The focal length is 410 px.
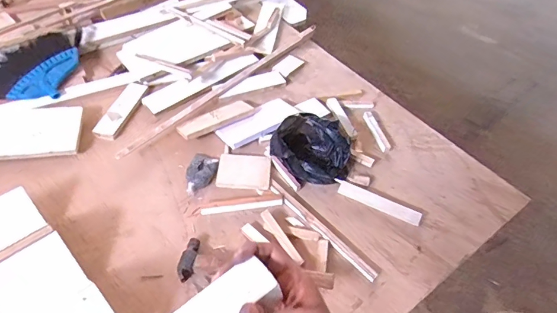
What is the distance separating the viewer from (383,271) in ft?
2.781

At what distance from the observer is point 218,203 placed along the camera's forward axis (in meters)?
0.905

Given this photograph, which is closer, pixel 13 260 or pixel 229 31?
pixel 13 260

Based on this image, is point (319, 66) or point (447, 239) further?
point (319, 66)

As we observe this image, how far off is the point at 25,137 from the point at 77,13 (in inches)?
20.83

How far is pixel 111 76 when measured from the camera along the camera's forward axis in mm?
1166

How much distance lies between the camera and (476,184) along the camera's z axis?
100.6 cm

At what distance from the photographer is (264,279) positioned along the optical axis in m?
0.366

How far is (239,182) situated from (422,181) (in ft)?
1.443

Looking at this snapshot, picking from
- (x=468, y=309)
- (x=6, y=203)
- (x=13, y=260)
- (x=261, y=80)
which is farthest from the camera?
(x=468, y=309)

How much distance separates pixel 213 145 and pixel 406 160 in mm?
490

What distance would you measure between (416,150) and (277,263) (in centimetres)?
76.9

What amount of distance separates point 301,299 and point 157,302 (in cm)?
48.6

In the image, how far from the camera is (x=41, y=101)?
41.92 inches

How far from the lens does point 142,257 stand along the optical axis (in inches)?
33.19

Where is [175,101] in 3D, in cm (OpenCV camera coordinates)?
(-27.8, -14.7, 110.6)

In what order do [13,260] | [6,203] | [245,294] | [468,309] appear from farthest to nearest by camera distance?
[468,309] → [6,203] → [13,260] → [245,294]

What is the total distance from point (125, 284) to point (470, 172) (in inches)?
32.83

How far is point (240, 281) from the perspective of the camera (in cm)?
36.6

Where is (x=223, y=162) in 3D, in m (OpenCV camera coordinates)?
(-0.133, 0.015, 0.985)

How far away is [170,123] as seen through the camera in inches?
41.02

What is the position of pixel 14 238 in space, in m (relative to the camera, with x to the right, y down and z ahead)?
(-0.517, 0.160, 0.807)

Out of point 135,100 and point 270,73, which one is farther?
point 270,73
